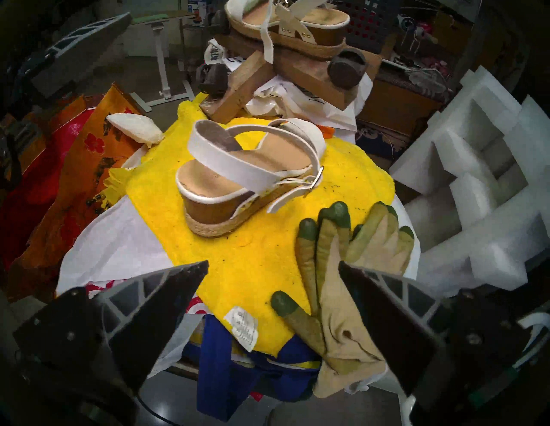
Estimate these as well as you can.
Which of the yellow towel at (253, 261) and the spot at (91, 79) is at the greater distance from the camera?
The spot at (91, 79)
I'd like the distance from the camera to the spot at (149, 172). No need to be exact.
238 millimetres
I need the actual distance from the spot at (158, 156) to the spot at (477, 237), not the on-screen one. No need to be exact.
816 millimetres
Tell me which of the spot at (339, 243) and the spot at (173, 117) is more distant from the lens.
The spot at (173, 117)
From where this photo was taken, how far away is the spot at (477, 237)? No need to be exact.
517 millimetres
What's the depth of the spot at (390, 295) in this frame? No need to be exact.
70 millimetres
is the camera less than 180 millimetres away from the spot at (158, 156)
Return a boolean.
False
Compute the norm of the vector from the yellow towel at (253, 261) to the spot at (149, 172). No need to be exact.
161 millimetres
